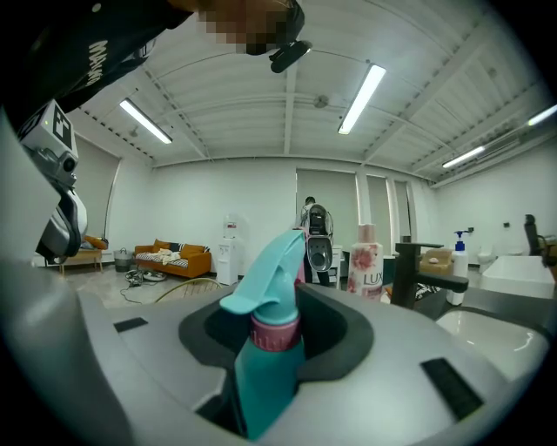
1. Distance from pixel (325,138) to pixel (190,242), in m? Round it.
3.73 m.
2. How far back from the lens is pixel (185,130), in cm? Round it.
183 cm.
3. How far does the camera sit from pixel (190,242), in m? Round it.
2.63 m.
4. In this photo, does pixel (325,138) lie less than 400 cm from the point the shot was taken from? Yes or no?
Yes.
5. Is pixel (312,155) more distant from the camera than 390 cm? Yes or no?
No.
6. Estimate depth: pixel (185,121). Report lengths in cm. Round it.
167 cm.
